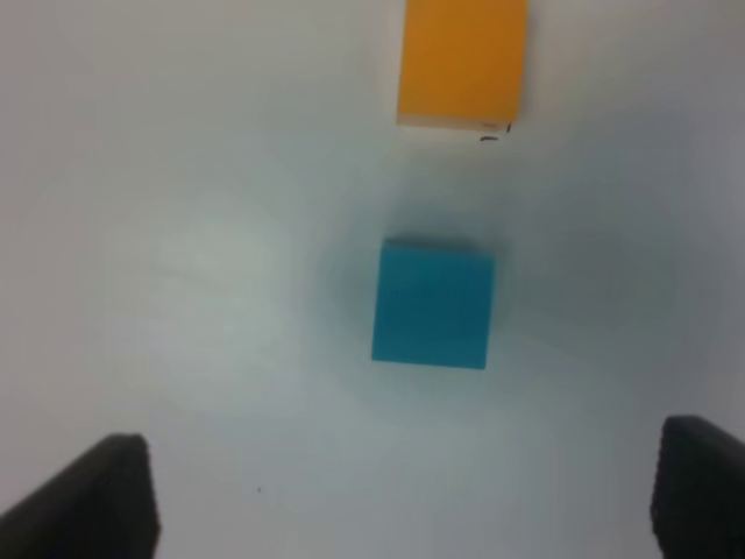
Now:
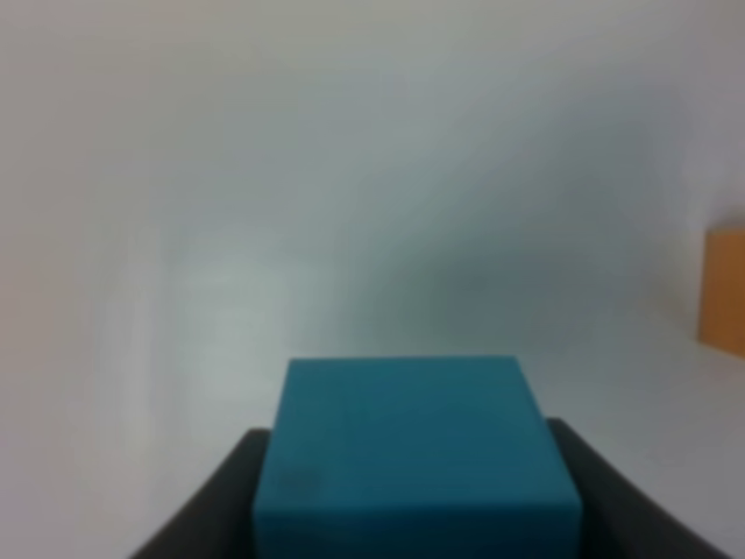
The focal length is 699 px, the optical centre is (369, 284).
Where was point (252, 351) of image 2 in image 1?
out of view
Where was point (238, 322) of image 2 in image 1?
out of view
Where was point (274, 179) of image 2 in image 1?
out of view
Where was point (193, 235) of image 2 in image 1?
out of view
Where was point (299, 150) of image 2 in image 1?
out of view
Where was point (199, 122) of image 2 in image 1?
out of view
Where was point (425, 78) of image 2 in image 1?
out of view
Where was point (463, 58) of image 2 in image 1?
out of view
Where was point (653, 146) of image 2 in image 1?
out of view
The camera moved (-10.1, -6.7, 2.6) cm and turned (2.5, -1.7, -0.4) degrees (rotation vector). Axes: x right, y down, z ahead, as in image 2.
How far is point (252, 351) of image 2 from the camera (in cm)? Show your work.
Match in image 1: out of view, so can't triangulate
Estimated depth ≈ 25.9 cm
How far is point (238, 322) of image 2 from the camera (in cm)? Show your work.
Match in image 1: out of view, so can't triangulate
Estimated depth ≈ 25.9 cm
